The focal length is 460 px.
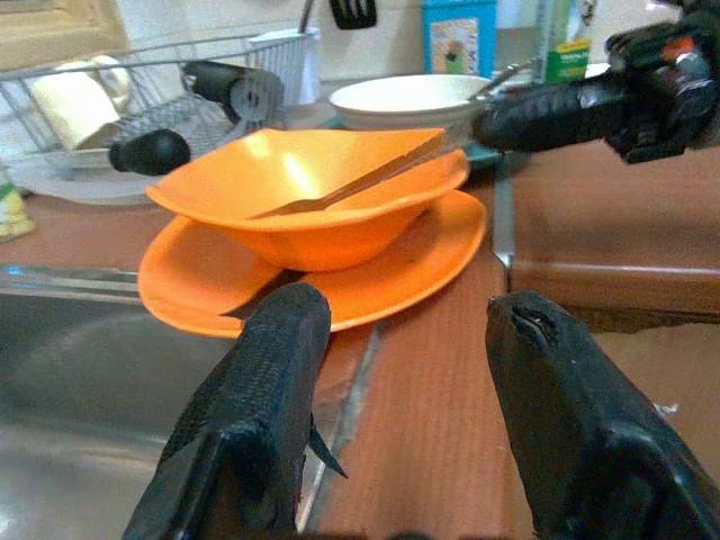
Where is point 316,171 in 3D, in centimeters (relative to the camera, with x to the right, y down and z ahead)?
(-3.8, -7.9, 35.1)

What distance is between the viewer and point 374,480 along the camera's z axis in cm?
17.2

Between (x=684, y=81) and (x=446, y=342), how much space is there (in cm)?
16.0

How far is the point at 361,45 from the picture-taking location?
30.24 inches

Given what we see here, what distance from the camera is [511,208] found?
0.356 m

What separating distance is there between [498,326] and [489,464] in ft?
0.343

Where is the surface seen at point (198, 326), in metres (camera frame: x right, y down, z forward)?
(-0.079, 0.025, 0.213)

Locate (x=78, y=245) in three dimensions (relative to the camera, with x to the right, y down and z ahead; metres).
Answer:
(-0.241, -0.023, 0.377)

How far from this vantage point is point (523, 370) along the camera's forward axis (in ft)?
0.267

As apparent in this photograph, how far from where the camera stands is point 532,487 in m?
0.076

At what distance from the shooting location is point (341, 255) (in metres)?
0.257

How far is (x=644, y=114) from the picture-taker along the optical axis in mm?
220

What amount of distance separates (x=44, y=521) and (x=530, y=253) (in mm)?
412

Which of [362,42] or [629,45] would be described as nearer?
[629,45]

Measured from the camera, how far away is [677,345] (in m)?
0.327

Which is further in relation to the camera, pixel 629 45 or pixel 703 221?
pixel 703 221

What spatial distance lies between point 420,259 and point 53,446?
0.353 meters

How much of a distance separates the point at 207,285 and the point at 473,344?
15.3cm

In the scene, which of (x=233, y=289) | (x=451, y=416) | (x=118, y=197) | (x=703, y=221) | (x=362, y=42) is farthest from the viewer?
(x=362, y=42)

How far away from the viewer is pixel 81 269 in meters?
0.335

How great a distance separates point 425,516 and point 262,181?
0.841 feet

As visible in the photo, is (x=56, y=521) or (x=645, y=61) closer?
(x=645, y=61)

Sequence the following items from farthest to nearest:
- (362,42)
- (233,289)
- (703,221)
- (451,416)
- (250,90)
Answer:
(362,42)
(250,90)
(703,221)
(233,289)
(451,416)
